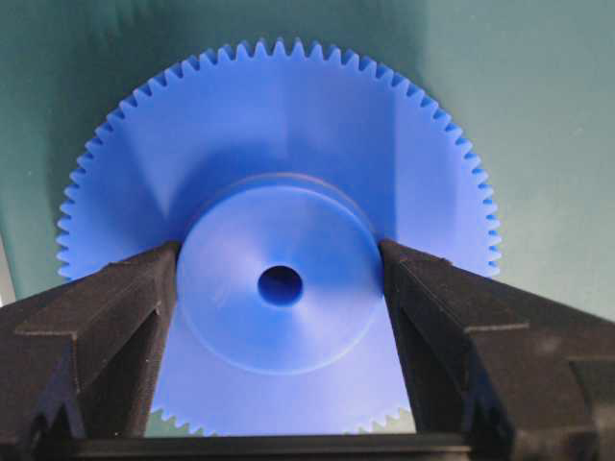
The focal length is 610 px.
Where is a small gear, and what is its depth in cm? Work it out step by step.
Location: (279, 287)
Edges: (169, 68), (401, 407)
Size in the image = √((401 − 169)² + (407 − 68)²) = 411 px
Real size ≈ 11.6 cm
Distance from the camera = focal length × real size / size in the image = 610 × 11.6 / 411 = 17.2 cm
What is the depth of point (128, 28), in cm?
16.6
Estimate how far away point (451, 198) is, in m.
0.167
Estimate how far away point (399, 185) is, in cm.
16.5
